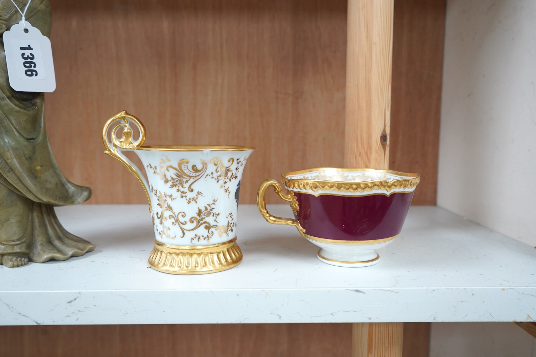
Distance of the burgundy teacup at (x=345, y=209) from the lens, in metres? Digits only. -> 0.395
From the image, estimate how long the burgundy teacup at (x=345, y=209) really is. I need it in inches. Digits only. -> 4.3
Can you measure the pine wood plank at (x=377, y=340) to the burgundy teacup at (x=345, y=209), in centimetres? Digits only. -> 11.5
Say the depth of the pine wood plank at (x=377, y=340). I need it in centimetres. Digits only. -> 43.2
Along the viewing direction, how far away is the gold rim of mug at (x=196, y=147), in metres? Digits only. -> 0.398
